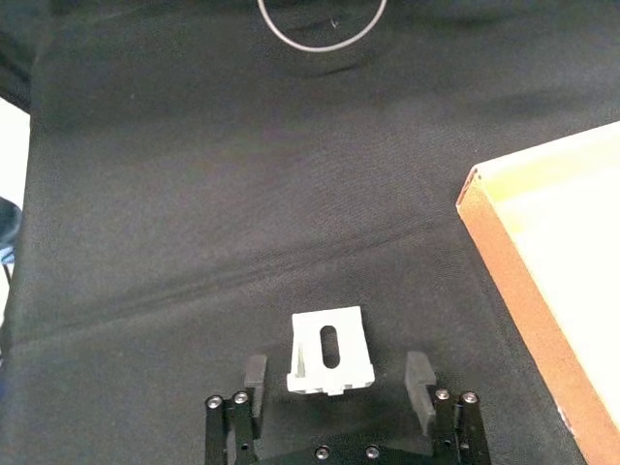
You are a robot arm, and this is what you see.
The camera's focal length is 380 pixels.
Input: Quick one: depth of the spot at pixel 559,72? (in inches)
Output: The spot at pixel 559,72 sits about 10.1 inches away.
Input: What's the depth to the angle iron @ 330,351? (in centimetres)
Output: Looks like 19.5 centimetres.
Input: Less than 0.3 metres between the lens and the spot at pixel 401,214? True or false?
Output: true
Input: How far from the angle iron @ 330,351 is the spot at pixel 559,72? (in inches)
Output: Roughly 9.5 inches.
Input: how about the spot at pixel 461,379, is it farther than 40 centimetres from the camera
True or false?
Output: false
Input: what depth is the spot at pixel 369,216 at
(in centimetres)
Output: About 22.4 centimetres from the camera.
